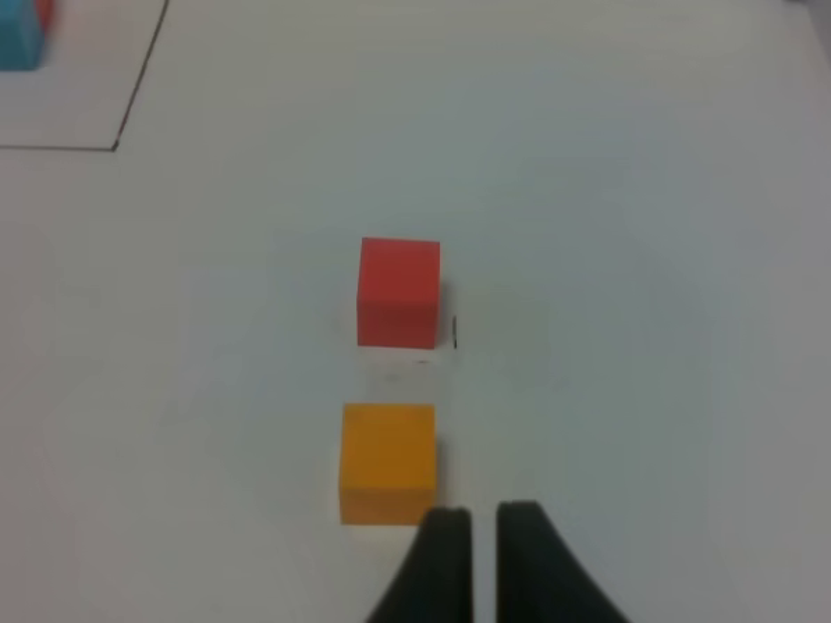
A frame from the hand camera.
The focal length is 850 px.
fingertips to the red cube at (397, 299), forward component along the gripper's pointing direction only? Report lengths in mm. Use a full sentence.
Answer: Measured along the approach axis, the fingertips are short of the red cube at (397, 299) by 285 mm.
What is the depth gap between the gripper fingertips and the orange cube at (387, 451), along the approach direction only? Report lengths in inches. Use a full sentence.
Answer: Along the gripper's pointing direction, the orange cube at (387, 451) lies ahead of the fingertips by 8.4 in.
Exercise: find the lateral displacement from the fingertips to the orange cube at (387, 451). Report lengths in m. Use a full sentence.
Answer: The horizontal offset in the image from the tool tip to the orange cube at (387, 451) is 0.022 m to the left.
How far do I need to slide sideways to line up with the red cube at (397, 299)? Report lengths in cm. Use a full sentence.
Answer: The lateral move that lines the hand up with the red cube at (397, 299) is 1.9 cm to the left.
